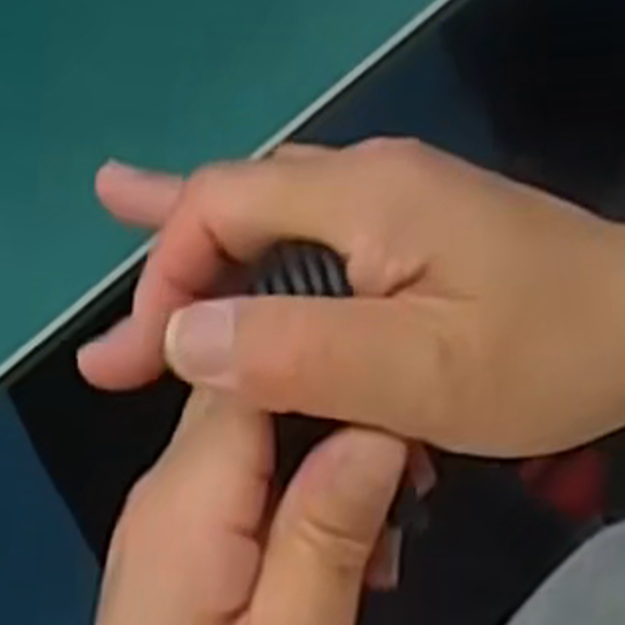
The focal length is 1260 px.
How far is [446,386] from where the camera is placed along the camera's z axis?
24.5 centimetres

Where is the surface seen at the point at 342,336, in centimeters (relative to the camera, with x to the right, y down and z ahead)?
(0.6, 0.4, 24.1)

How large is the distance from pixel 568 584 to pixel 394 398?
0.676 feet

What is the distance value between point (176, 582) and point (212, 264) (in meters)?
0.07

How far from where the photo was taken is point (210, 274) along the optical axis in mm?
274

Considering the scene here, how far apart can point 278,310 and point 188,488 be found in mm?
45

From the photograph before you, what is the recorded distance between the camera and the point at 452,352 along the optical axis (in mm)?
245

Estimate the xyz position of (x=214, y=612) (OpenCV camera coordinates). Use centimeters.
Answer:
(-1.9, 5.9, 25.5)

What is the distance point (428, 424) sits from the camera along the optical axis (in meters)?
0.25

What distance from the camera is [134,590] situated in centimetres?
26.1

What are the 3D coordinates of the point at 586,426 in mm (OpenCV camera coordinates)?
(55, 23, 258)

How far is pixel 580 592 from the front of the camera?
1.362 ft

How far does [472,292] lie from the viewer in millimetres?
249

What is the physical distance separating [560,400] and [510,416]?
0.035 ft

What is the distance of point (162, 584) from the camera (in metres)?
0.26

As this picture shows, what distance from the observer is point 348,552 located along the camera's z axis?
0.26 m
